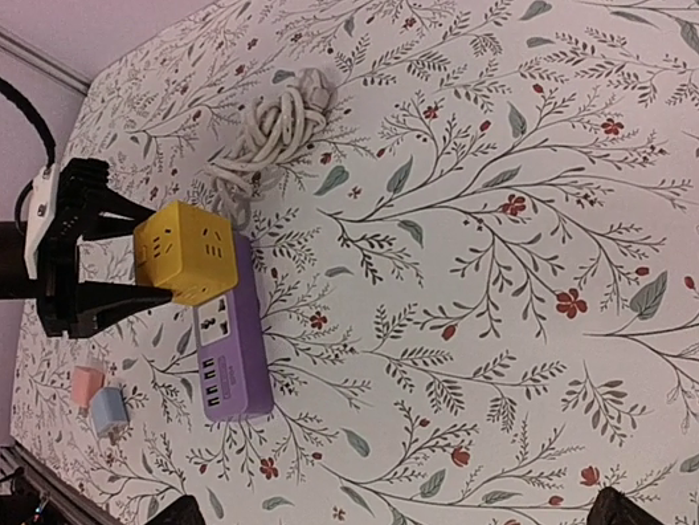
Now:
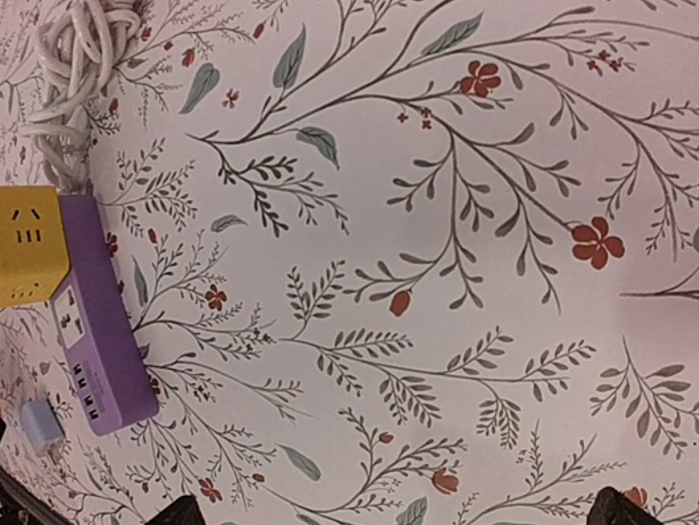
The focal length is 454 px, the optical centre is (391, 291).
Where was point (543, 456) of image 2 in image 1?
[529, 439]
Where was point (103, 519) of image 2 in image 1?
[142, 501]
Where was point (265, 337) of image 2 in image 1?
[351, 349]
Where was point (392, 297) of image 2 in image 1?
[444, 328]
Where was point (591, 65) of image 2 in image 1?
[578, 202]
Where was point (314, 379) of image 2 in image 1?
[381, 380]
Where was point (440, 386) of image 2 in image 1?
[466, 387]
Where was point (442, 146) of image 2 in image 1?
[487, 241]
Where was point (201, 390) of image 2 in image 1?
[288, 386]
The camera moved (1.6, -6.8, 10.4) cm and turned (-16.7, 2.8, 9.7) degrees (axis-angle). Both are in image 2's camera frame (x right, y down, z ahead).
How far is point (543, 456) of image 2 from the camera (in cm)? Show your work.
Match in image 1: (529, 439)
Lens distortion: too large to triangulate
Depth ≈ 16.6 cm
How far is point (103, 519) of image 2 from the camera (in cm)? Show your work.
Match in image 1: (142, 501)
Lens distortion: too large to triangulate
Depth ≈ 32.1 cm
